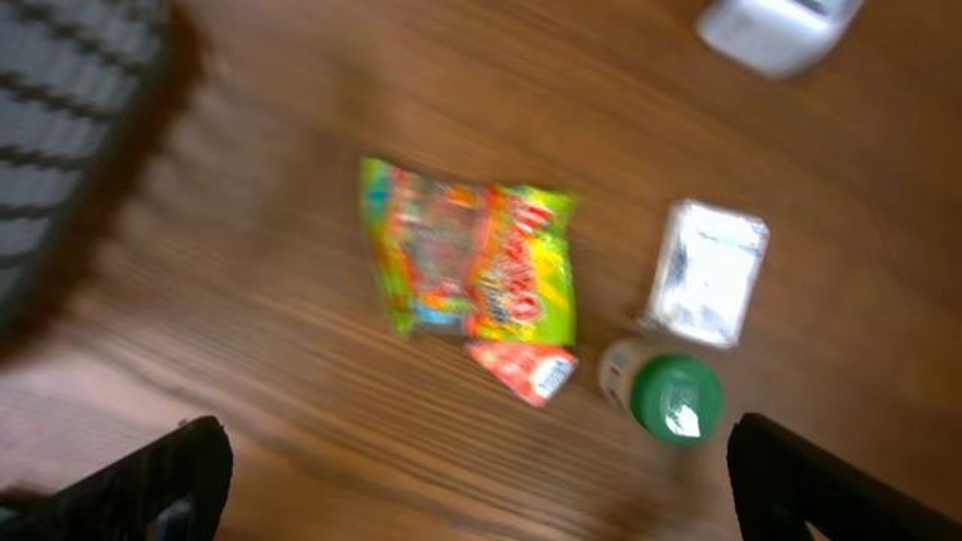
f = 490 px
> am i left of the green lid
yes
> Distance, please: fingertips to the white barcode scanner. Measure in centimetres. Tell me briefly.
roughly 43.9cm
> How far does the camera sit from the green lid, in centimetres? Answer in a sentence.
I'd estimate 34.9cm.
